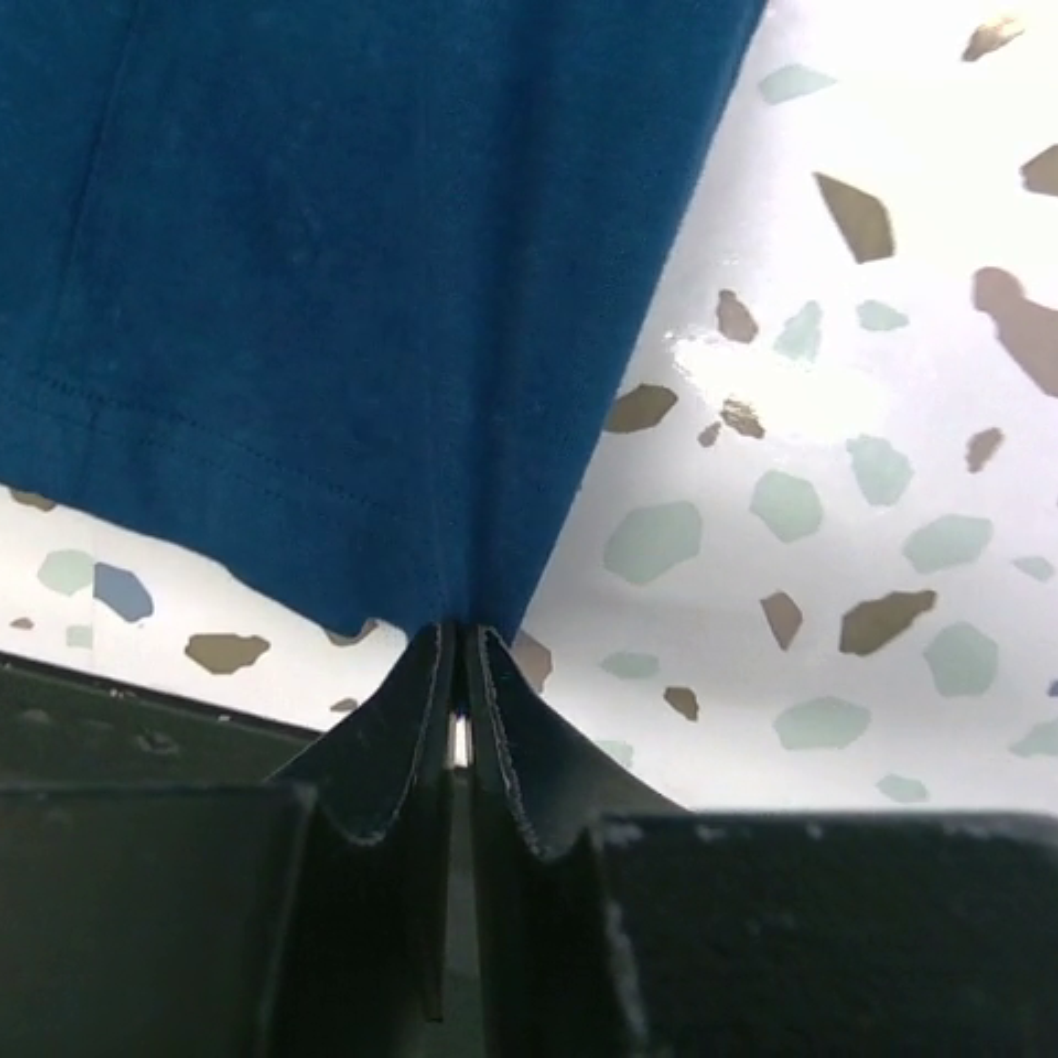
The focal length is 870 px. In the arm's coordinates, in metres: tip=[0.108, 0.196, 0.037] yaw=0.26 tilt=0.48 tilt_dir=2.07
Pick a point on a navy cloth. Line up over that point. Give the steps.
Navy cloth: at (276, 285)
Going straight down, the gripper lands at: (468, 612)
Gap right in the image ≈ -0.034 m
Gap up in the image ≈ 0.058 m
Image right, in the arm's axes = (cos(yaw), sin(yaw)) = (cos(0.26), sin(0.26)) = (0.966, 0.257)
Image up, in the arm's axes = (-sin(yaw), cos(yaw)) = (-0.257, 0.966)
Move = gap right * image right + gap up * image up = -0.034 * (0.966, 0.257) + 0.058 * (-0.257, 0.966) = (-0.048, 0.047) m
Goal = tip + move = (0.108, 0.196) + (-0.048, 0.047) = (0.060, 0.243) m
Length of the move = sqrt((-0.048)^2 + 0.047^2) = 0.067 m
Already lined up (within 0.02 m)? 0.067 >= 0.02, so no
